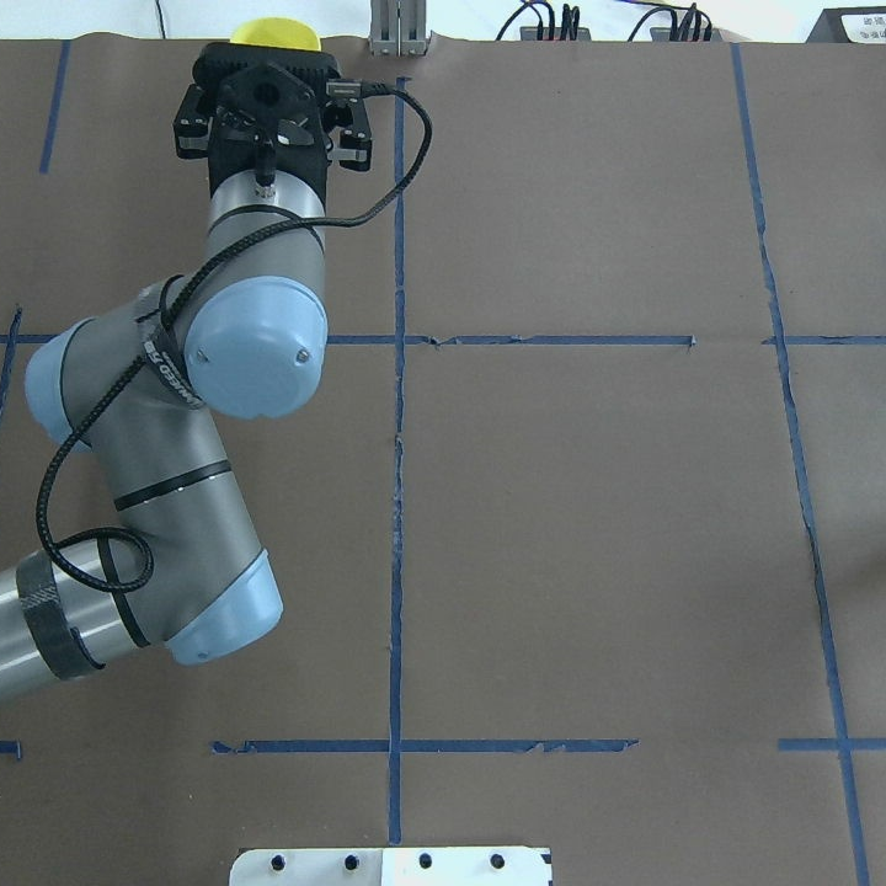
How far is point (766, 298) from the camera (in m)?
0.92
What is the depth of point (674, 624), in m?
0.80
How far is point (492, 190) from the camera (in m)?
0.97
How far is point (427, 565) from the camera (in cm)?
81.5
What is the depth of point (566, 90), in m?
1.02
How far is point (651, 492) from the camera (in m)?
0.84
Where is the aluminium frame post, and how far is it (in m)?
(399, 28), 0.993 m
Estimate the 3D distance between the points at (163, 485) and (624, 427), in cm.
50.4
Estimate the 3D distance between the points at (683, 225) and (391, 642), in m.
0.55
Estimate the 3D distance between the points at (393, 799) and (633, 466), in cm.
38.4
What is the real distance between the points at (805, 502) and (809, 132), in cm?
45.0
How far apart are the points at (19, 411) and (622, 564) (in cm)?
61.3
